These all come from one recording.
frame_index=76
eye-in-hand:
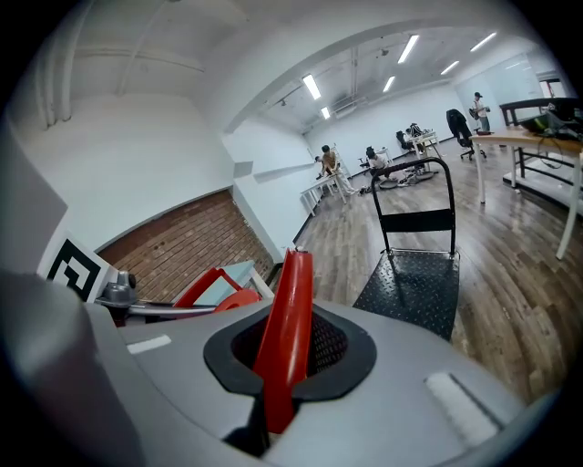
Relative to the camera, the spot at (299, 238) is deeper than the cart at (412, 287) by 2.12m.
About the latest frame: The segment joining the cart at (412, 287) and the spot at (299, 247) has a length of 1.80m.
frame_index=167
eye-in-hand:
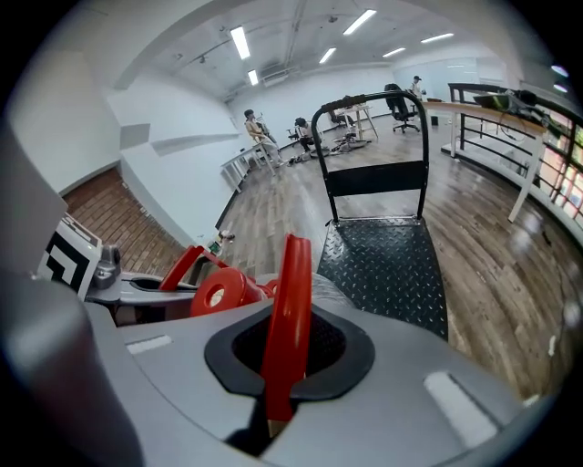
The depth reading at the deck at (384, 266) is 0.55m.
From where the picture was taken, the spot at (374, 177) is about 0.55m away.
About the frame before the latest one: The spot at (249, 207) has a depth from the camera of 1.72m.
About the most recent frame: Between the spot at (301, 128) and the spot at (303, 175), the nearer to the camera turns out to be the spot at (303, 175).
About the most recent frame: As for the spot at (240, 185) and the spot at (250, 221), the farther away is the spot at (240, 185).
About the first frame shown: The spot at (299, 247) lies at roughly 2.33m from the camera.
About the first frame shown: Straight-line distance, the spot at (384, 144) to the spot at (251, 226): 6.33m.
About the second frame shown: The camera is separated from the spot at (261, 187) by 2.58m.
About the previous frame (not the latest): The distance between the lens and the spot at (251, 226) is 1.86m.
